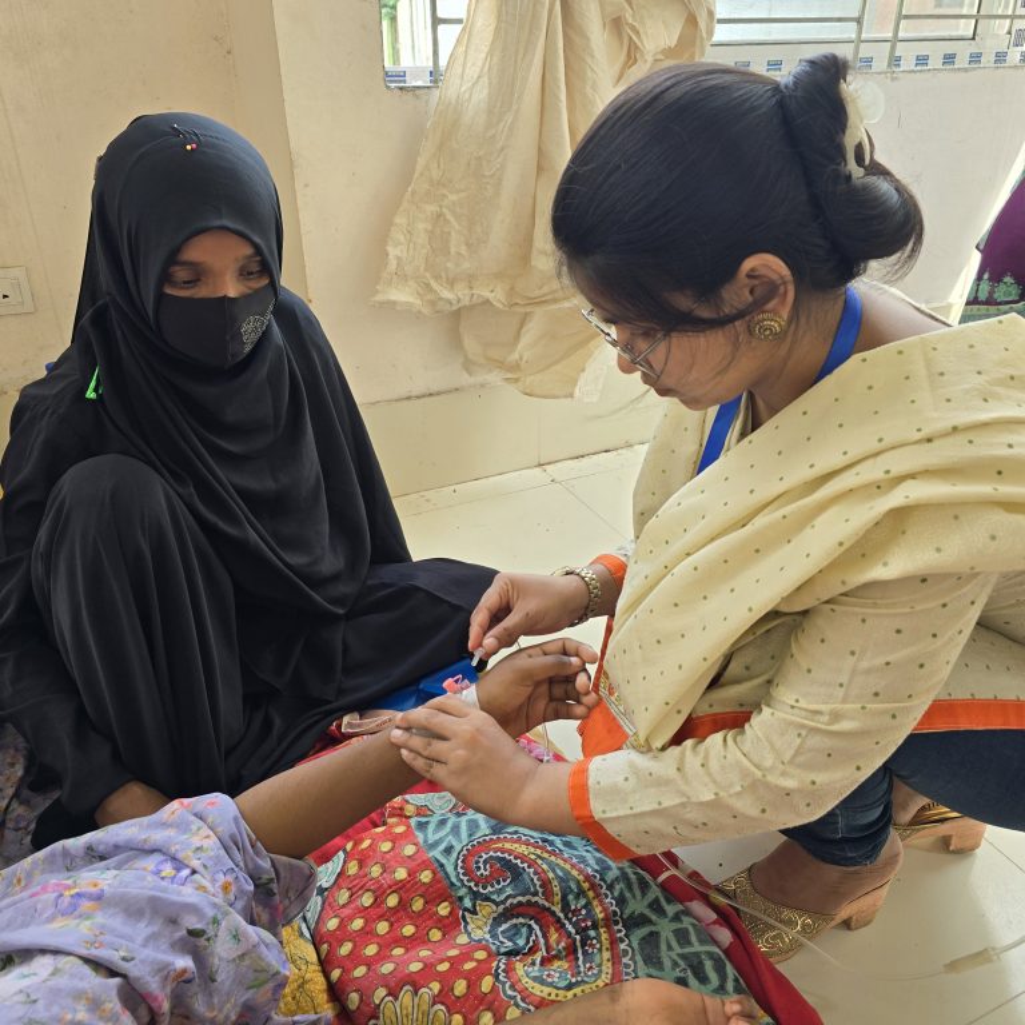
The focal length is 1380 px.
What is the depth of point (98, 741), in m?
1.39
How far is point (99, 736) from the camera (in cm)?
139.8
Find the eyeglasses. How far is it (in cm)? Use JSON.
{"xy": [625, 349], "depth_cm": 111.7}
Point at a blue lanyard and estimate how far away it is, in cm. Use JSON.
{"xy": [826, 369], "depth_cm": 114.8}
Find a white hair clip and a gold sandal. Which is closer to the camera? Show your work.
White hair clip: pixel (857, 119), depth ≈ 102.9 cm
Gold sandal: pixel (794, 916), depth ≈ 143.6 cm
Compare the depths: 102.9 < 143.6
Answer: white hair clip
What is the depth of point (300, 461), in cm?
163.0
